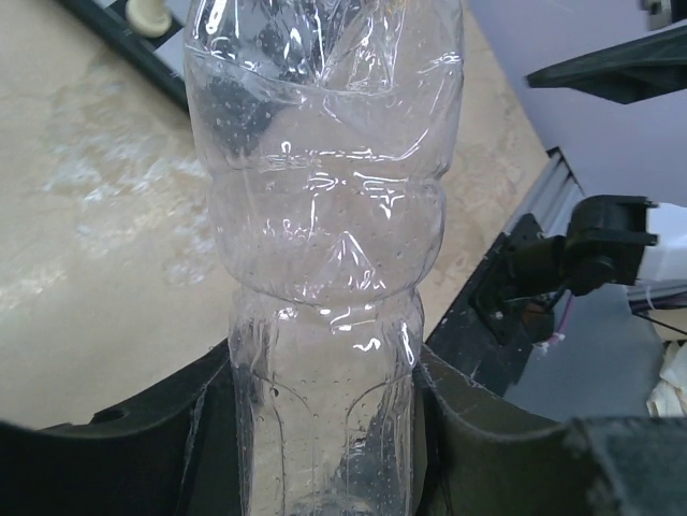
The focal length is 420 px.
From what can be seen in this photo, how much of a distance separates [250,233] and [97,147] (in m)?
0.235

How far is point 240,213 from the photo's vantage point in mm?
85

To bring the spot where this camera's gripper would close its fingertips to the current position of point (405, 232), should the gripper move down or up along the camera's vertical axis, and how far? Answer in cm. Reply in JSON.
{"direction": "up", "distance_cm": 3.0}

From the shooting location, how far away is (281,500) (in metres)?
0.089

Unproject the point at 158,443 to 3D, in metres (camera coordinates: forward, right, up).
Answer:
(0.061, -0.028, -0.027)

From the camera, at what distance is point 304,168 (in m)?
0.082

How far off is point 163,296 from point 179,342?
0.102 feet

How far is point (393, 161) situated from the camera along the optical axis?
0.083 m

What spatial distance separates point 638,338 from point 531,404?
1.228 ft

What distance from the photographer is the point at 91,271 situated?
0.245 meters

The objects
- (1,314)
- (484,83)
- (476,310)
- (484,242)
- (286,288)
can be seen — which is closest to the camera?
(286,288)

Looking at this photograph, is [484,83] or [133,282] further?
[484,83]

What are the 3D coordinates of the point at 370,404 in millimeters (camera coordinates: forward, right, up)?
(86, 4, -29)

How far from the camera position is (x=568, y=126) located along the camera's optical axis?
667 millimetres

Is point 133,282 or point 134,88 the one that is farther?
point 134,88

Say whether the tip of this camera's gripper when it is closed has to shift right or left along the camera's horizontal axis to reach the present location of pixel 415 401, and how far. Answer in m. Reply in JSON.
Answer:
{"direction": "right", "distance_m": 0.022}

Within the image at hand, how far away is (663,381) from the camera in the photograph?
710 millimetres

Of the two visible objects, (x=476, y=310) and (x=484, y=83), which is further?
(x=484, y=83)

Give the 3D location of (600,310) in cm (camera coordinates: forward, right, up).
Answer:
(64.6, 39.0, -7.6)

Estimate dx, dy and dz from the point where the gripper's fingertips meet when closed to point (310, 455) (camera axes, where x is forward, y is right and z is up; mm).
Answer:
(-61, 0, -16)

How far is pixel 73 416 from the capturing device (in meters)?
0.224

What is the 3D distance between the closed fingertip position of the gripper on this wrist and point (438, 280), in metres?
0.304

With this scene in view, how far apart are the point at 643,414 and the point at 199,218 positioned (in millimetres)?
727

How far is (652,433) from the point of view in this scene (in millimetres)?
33

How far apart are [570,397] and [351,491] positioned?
1.771ft

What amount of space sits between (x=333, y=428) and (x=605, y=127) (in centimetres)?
72.1

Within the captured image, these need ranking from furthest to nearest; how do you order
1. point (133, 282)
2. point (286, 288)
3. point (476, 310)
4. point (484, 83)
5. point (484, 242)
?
point (484, 83) > point (484, 242) > point (476, 310) > point (133, 282) > point (286, 288)
